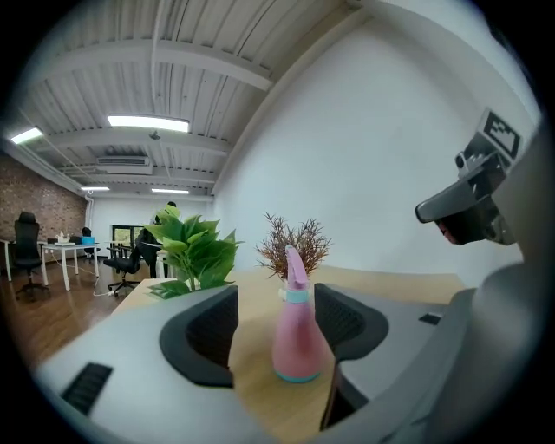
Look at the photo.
Question: How far does the surface at (302, 108) lie from the point of view of this shot?
Answer: The surface at (302, 108) sits 3.4 ft from the camera.

Question: Which has the larger distance to the camera, the surface at (374, 218) or the surface at (269, 101)?
Answer: Of the pair the surface at (374, 218) and the surface at (269, 101), the one farther out is the surface at (269, 101).

Question: From the camera, how far is the surface at (199, 109)?
Answer: The image puts the surface at (199, 109) at a depth of 5.8 ft.

